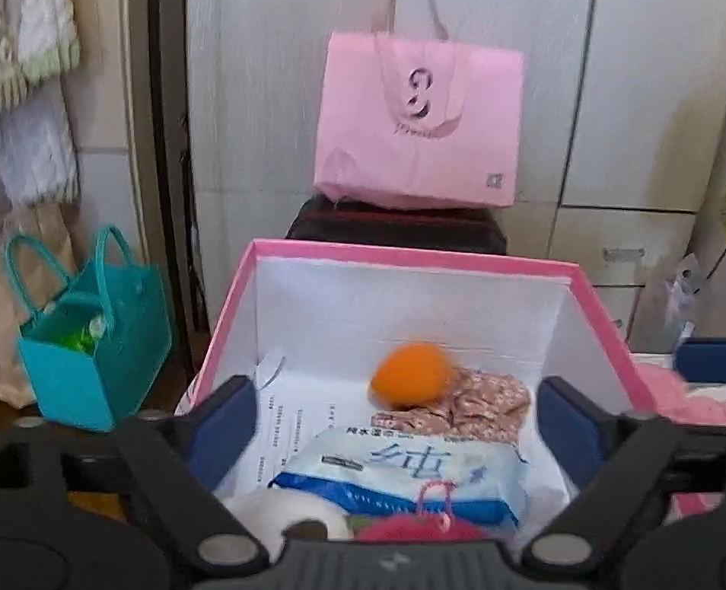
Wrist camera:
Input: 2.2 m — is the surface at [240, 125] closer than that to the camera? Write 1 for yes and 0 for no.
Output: 1
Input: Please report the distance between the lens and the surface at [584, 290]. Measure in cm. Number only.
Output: 32.1
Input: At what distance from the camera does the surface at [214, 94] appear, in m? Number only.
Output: 0.925
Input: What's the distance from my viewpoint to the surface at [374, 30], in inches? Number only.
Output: 34.1
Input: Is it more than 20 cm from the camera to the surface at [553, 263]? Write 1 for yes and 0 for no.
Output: 1
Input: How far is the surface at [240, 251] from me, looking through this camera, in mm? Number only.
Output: 1097
